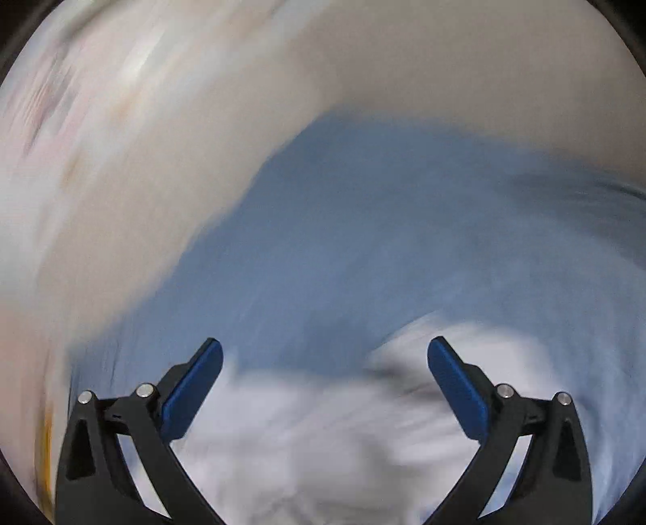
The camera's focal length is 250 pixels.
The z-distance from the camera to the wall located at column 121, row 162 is 73.3 centimetres.
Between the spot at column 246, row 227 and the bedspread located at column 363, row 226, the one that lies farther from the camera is the spot at column 246, row 227.
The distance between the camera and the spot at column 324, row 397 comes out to 31.1 centimetres.
